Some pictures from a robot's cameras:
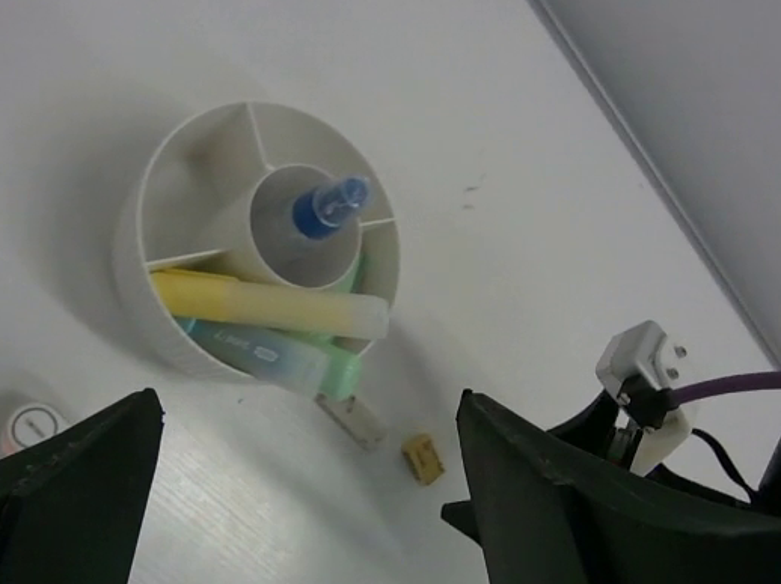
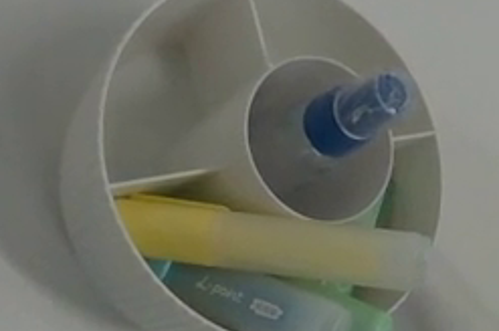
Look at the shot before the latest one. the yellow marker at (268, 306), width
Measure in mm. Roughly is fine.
19 mm
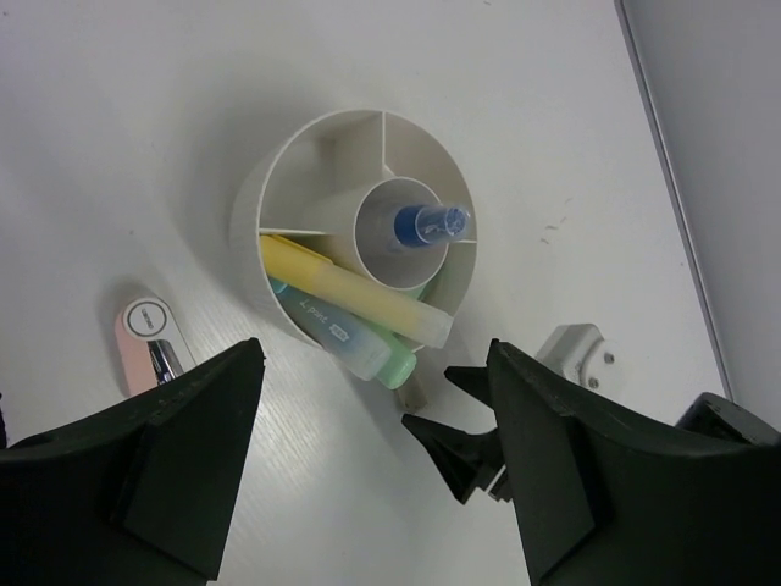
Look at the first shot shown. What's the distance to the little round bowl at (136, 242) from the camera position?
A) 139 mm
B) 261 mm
B
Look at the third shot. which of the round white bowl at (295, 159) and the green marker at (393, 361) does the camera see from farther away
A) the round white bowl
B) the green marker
A
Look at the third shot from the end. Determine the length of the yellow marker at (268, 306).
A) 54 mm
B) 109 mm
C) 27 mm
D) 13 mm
B
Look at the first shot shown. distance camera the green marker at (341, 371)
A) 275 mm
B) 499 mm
A
